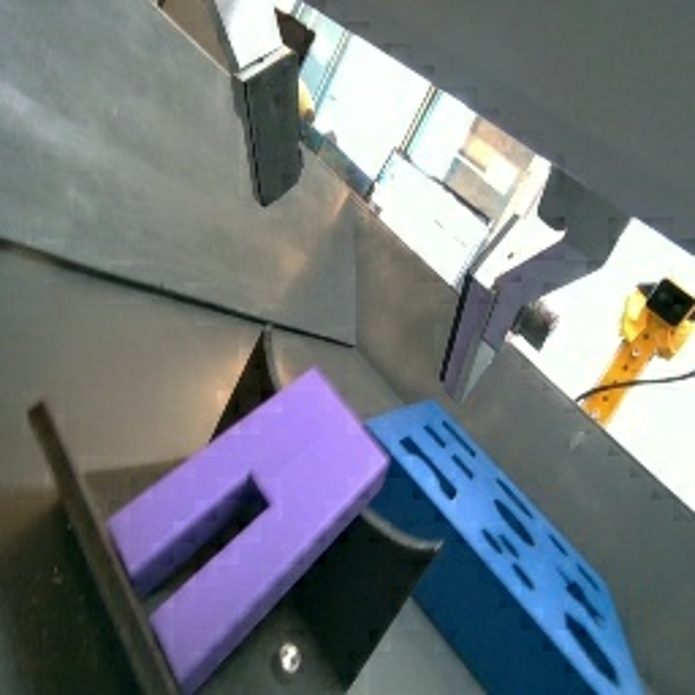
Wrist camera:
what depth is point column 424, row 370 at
approximately 621 mm
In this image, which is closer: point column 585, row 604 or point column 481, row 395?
point column 585, row 604
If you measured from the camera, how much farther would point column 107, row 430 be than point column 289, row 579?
approximately 56 mm
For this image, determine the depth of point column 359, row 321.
approximately 675 mm
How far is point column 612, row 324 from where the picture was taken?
approximately 1870 mm
